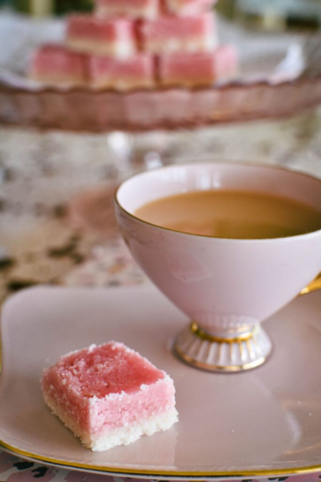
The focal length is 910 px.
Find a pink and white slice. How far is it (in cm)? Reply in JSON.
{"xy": [109, 396], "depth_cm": 30.0}
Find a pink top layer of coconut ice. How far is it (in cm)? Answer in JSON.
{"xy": [105, 370], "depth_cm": 31.2}
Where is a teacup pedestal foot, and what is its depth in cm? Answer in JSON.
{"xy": [223, 349], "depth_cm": 35.6}
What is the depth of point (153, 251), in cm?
32.9
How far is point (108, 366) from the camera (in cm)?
31.5
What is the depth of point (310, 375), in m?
0.344
